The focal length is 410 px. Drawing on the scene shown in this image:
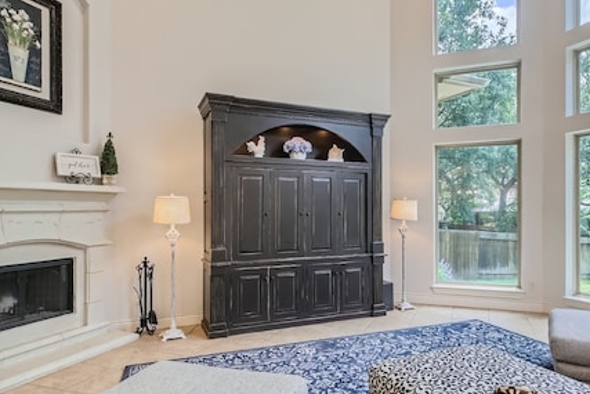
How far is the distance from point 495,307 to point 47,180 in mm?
5242

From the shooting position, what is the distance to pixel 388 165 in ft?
19.0

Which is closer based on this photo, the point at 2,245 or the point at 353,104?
the point at 2,245

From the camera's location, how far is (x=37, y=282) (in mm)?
3993

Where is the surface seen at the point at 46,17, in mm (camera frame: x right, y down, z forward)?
(-2289, -1666, 4079)

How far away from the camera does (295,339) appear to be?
13.6 feet

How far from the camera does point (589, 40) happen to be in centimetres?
452

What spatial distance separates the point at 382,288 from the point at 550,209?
89.8 inches

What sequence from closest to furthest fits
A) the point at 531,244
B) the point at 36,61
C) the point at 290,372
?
the point at 290,372, the point at 36,61, the point at 531,244

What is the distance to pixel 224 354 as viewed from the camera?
12.2ft

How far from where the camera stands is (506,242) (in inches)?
204

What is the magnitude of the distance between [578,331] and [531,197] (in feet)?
8.19

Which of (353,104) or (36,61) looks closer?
(36,61)

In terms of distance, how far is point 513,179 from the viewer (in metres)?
5.17

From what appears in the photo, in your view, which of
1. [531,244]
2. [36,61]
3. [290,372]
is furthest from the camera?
[531,244]

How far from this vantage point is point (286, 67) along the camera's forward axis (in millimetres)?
5284

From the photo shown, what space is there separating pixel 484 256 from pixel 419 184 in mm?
1285

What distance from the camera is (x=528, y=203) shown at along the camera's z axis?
4992mm

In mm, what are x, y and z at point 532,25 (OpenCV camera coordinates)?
(3005, -2156, 5020)

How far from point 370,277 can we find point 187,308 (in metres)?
2.19

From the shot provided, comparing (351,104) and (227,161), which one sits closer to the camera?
(227,161)

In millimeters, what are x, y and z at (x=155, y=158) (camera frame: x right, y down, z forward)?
(-1515, -422, 4707)

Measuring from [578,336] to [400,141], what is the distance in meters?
3.47
